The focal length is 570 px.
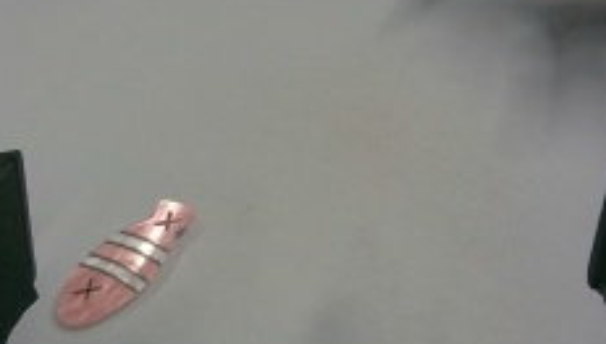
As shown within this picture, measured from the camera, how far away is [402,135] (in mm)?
270

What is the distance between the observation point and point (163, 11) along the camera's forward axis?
311 mm

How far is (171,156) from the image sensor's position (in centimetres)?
23.6

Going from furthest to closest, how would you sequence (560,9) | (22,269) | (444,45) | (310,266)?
(560,9), (444,45), (310,266), (22,269)

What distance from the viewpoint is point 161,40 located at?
29.2 centimetres

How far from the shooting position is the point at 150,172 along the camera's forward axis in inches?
8.97

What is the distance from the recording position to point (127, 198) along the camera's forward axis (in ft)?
0.71

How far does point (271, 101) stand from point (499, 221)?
4.49 inches

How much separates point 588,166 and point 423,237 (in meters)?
0.10

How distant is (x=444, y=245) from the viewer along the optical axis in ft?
0.75

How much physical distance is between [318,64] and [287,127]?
5.5 cm

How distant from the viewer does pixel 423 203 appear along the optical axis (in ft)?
0.79

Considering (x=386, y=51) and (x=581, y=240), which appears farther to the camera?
(x=386, y=51)

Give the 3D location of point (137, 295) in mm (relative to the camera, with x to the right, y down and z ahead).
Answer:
(-56, 41, 189)

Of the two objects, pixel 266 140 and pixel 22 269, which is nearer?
pixel 22 269

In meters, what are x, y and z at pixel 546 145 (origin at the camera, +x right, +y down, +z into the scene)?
(0.116, -0.013, 0.282)

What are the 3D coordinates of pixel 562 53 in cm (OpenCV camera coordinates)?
(15.2, -7.0, 34.4)

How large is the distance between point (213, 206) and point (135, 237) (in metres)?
0.03

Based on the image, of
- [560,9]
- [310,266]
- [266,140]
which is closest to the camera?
[310,266]

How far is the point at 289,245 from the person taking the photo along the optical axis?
0.705 ft

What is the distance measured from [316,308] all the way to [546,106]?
0.595ft

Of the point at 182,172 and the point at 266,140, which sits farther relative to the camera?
the point at 266,140

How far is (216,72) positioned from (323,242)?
0.11 metres
